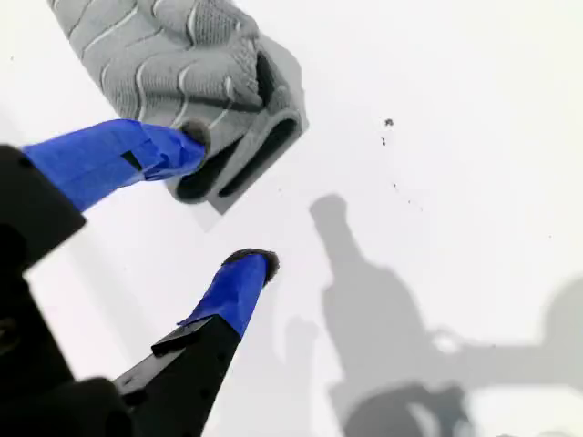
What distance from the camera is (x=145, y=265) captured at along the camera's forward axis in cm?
27.4

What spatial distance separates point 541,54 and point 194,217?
188 millimetres

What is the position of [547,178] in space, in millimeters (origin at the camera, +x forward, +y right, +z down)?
(153, 93, -14)

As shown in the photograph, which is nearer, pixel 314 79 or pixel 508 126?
pixel 508 126

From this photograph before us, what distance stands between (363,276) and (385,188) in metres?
0.042

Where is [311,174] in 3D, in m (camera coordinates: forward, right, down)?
(0.204, 0.008, -0.022)

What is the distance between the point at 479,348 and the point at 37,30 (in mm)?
380

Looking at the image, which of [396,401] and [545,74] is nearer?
[545,74]

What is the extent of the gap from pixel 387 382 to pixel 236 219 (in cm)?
11.3

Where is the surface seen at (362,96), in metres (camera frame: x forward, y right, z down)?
(0.187, 0.031, -0.055)

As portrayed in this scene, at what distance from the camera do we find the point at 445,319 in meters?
0.175

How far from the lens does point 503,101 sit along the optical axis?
15.9 cm

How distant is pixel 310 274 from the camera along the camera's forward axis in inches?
8.20

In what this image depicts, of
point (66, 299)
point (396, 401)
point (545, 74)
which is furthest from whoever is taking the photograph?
point (66, 299)

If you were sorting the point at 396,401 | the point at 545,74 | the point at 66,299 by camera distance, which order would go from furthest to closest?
the point at 66,299, the point at 396,401, the point at 545,74

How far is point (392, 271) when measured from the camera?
186 millimetres

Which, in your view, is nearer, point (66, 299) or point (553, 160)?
point (553, 160)

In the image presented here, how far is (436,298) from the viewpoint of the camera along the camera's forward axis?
0.176 metres

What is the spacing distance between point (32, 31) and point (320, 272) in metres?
0.313

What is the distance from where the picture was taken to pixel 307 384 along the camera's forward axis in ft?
0.703

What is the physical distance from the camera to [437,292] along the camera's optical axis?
176mm

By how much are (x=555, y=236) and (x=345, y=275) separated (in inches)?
3.44

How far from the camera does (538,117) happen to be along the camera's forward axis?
153 millimetres
